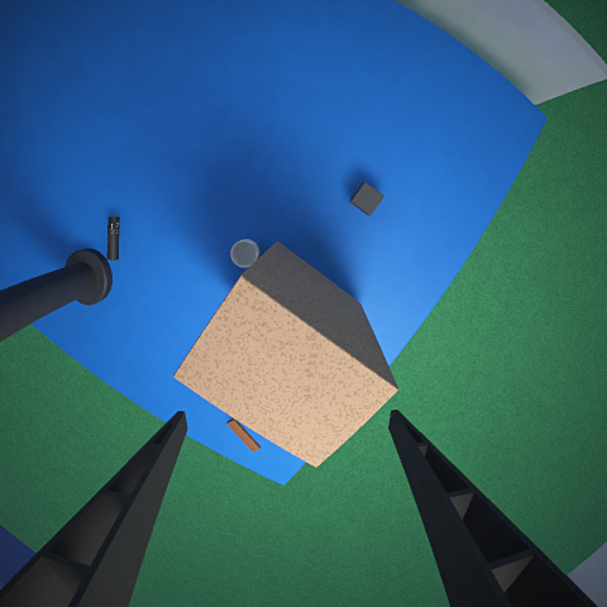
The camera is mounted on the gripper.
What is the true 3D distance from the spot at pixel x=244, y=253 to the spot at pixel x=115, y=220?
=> About 0.200 m.
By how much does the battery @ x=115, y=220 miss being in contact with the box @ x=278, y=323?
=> About 0.192 m.
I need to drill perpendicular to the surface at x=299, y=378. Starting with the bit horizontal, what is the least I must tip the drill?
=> About 90 deg.
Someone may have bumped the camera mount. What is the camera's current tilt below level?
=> About 74 deg.
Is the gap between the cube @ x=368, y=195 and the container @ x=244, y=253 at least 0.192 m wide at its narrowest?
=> No.
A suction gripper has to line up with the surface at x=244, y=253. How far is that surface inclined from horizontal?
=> About 1 deg.
